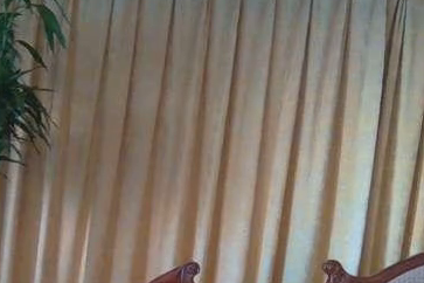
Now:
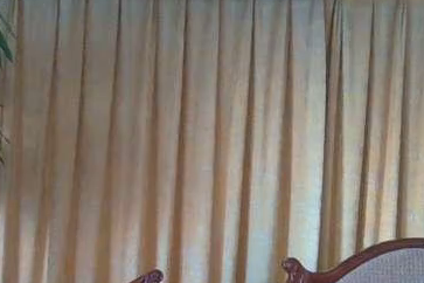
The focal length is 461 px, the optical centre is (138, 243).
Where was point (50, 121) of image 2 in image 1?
[98, 108]
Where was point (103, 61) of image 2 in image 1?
[154, 51]
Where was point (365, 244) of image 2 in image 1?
[411, 252]
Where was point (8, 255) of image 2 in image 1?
[48, 238]
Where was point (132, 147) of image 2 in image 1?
[177, 139]
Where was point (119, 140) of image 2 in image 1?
[165, 131]
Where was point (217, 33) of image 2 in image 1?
[272, 27]
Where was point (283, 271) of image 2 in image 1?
[322, 273]
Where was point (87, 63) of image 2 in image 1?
[137, 53]
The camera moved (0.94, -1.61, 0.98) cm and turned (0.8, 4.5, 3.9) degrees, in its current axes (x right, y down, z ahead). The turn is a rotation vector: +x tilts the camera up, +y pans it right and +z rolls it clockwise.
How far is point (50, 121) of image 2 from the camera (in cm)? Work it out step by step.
Same point in image 1: (98, 108)
Lens distortion: small
Corrected for the turn = (98, 108) rotated by (-0.8, -4.5, -3.9) degrees = (52, 118)
Parallax in y = 118 − 121 = -3 px, too small to triangulate
Depth ≈ 244.2 cm
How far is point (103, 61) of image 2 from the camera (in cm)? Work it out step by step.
Same point in image 1: (154, 51)
Lens distortion: small
Corrected for the turn = (154, 51) rotated by (-0.8, -4.5, -3.9) degrees = (105, 59)
Parallax in x = 105 − 103 = 2 px, too small to triangulate
Depth ≈ 242.0 cm
